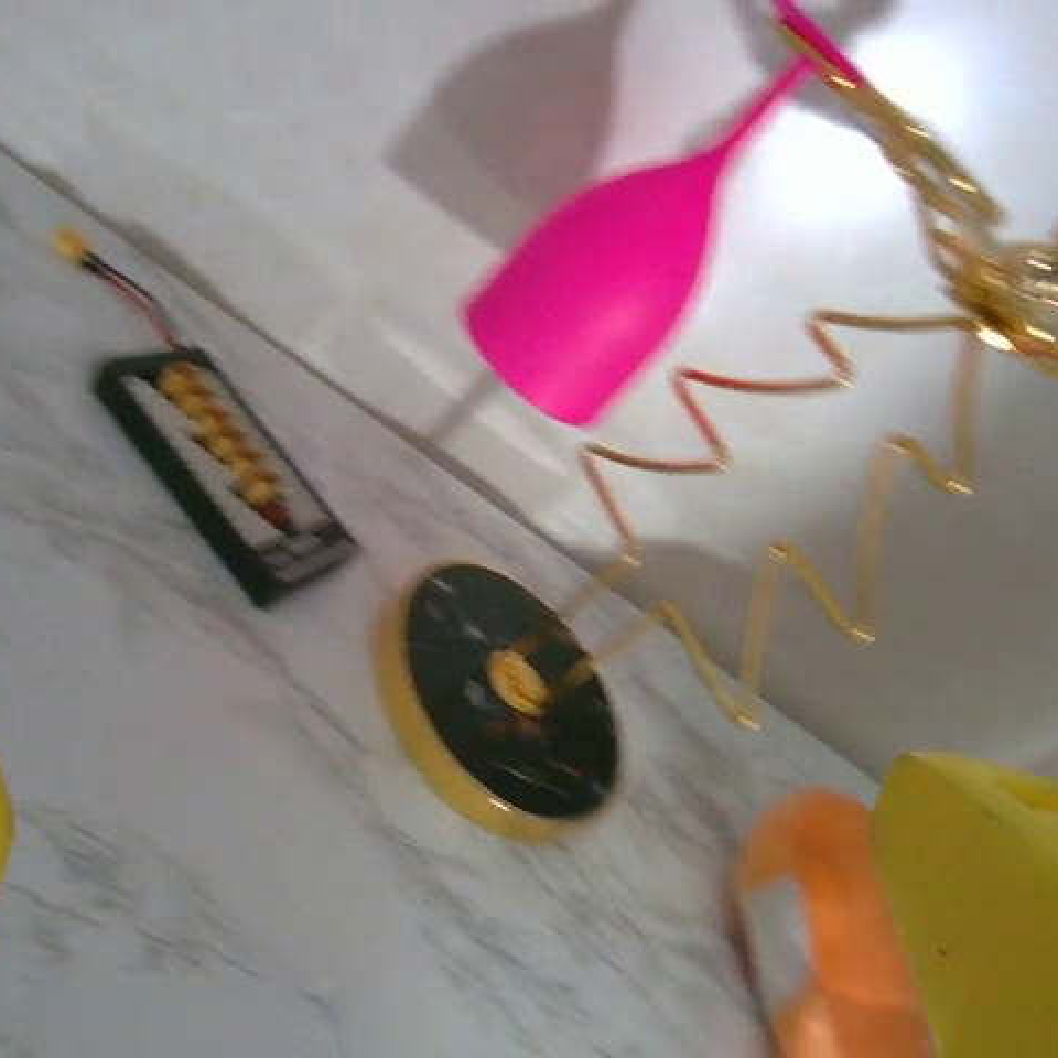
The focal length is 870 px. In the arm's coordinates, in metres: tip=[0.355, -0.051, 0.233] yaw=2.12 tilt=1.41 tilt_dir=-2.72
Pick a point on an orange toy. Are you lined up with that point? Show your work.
Orange toy: pixel (838, 992)
Where the gripper would land if lowered straight down: below the image
Offset right in the image ~ 0.357 m
Offset up in the image ~ 0.108 m
Image right, in the arm's axes = (cos(yaw), sin(yaw)) = (cos(2.12), sin(2.12)) = (-0.522, 0.853)
Image up, in the arm's axes = (-sin(yaw), cos(yaw)) = (-0.853, -0.522)
Move = offset right * image right + offset up * image up = 0.357 * (-0.522, 0.853) + 0.108 * (-0.853, -0.522) = (-0.278, 0.248) m
New position = tip + move = (0.355, -0.051) + (-0.278, 0.248) = (0.077, 0.197) m
Length of the move = sqrt((-0.278)**2 + 0.248**2) = 0.373 m
Lined up (within 0.02 m)? 0.373 >= 0.02, so no
